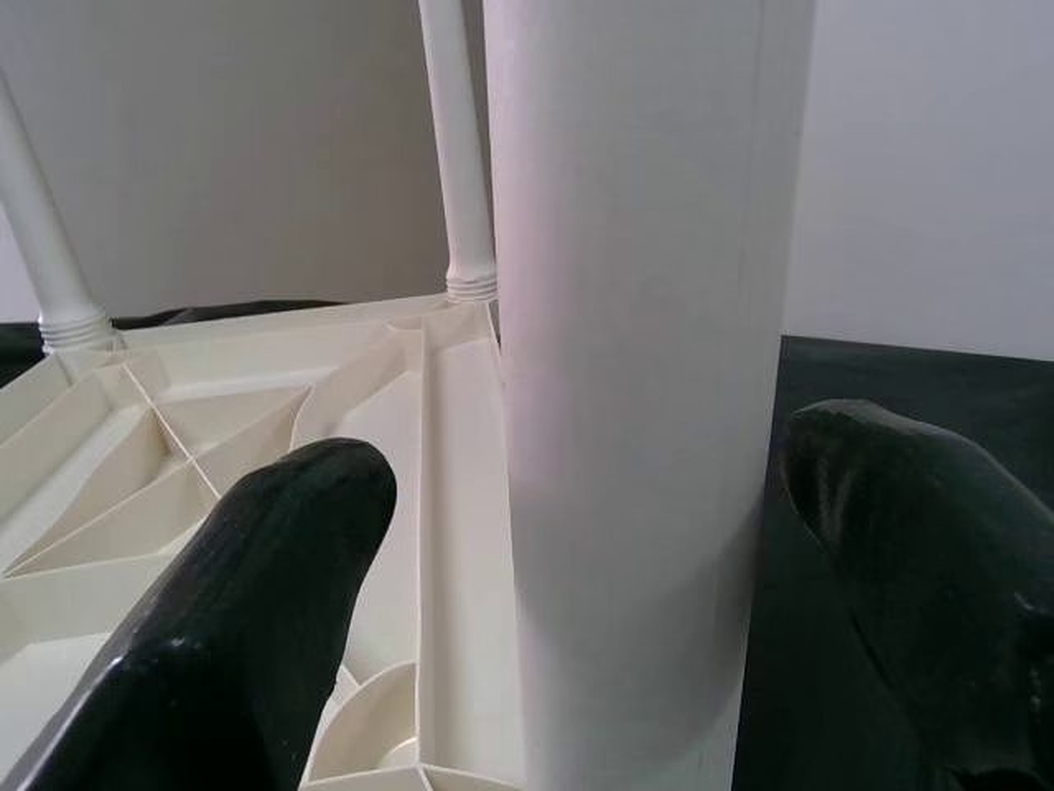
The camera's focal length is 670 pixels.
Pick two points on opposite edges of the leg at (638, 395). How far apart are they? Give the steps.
Physical size ≈ 3.5 cm
Edge pixels: (504, 395), (773, 395)
Size in pixels = 773 - 504 = 269 px
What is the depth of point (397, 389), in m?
0.437
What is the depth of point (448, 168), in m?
0.485
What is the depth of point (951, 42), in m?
0.333
